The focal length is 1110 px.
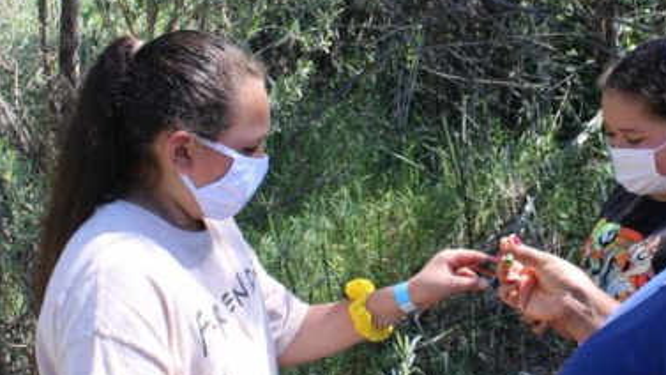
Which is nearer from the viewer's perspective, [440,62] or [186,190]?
[186,190]

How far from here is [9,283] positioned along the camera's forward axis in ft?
10.8

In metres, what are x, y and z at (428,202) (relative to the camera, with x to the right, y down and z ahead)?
(0.40, 0.06, 4.58)

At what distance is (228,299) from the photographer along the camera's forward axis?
212 centimetres

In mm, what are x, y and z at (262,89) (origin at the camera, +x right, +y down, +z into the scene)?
(-135, -190, 2151)

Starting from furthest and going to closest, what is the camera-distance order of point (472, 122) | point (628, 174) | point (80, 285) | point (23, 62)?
point (472, 122)
point (23, 62)
point (628, 174)
point (80, 285)

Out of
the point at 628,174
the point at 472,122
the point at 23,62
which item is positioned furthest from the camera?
the point at 472,122

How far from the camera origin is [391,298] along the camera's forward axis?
8.11 ft

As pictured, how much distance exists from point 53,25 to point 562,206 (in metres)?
2.08

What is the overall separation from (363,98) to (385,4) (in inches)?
18.5

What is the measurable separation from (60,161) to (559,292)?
1038mm

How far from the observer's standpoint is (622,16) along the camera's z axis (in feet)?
16.6

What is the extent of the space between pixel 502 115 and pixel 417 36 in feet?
1.92

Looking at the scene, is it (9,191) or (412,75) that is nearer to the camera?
(9,191)

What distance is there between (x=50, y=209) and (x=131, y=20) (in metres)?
0.92

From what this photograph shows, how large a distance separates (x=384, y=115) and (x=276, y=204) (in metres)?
1.28

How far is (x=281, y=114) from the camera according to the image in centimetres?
416

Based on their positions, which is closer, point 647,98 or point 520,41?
point 647,98

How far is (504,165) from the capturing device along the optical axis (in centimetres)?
442

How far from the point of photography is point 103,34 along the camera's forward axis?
3145mm

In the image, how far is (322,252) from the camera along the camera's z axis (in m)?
4.13

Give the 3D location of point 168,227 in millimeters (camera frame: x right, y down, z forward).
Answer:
(-297, 71, 2049)

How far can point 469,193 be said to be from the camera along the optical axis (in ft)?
14.6
